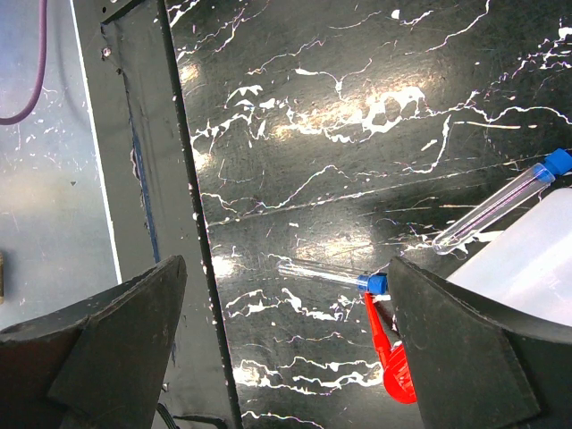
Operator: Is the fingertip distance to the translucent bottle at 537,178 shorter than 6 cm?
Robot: no
